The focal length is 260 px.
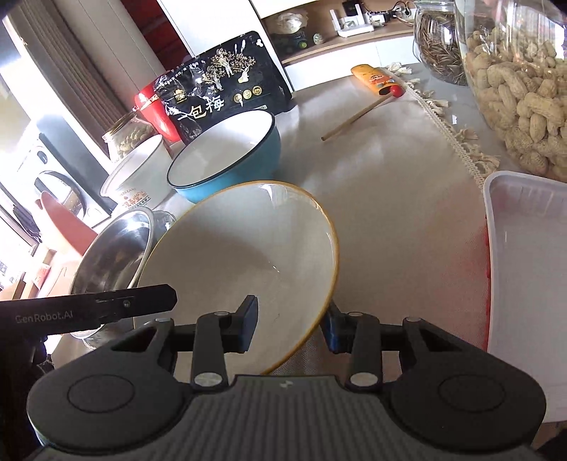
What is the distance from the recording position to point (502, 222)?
163 mm

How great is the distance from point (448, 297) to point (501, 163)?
0.161 meters

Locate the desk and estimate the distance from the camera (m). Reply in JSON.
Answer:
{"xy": [400, 199], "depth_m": 0.223}

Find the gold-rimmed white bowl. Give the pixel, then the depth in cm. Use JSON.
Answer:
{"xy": [245, 255], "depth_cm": 19.4}

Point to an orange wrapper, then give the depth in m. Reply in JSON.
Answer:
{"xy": [377, 82], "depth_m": 0.349}

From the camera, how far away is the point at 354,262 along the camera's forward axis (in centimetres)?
20.6

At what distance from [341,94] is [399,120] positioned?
155 millimetres

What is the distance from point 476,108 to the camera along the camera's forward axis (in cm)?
25.5

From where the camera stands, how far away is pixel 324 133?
13.22 inches

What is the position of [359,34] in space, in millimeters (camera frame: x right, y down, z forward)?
(464, -1295, 1248)

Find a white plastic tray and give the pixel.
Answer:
(528, 284)

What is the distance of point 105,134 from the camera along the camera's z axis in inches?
16.58

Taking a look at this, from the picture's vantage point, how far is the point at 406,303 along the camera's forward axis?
16.8cm

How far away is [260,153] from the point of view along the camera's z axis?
240mm

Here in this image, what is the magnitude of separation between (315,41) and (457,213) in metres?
1.657

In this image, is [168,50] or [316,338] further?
[168,50]

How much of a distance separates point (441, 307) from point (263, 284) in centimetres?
12.8

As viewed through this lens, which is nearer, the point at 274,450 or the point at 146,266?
the point at 274,450

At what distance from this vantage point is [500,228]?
161 mm

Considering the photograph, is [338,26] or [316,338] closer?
[316,338]

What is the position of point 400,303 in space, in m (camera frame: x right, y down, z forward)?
(0.080, 0.045, 0.170)
